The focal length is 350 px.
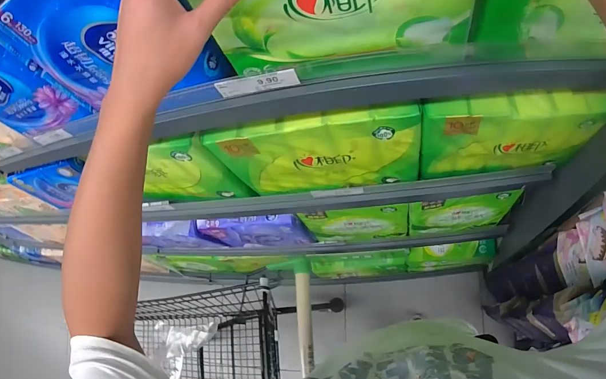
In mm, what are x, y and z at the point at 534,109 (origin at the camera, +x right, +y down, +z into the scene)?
(317, -107, 398)

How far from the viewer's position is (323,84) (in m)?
0.400

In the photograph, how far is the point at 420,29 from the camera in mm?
306

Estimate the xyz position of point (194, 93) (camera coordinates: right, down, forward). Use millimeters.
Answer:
(-136, -118, 413)

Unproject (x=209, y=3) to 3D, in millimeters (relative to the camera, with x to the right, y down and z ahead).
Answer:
(-68, -130, 216)

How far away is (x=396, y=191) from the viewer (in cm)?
70.2

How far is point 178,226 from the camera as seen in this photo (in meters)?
0.930

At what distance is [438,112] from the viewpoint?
1.429 ft

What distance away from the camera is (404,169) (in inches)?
23.72

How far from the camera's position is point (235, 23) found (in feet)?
1.001

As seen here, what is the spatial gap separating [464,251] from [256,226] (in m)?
0.737

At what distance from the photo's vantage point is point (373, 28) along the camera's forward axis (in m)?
0.309

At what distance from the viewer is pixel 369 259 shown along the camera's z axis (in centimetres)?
121.9

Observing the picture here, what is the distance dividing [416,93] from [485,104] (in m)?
0.102

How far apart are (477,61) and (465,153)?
0.667ft

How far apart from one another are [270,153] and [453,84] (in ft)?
0.956

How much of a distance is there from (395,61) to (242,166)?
32.5cm

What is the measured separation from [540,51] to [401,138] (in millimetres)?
236
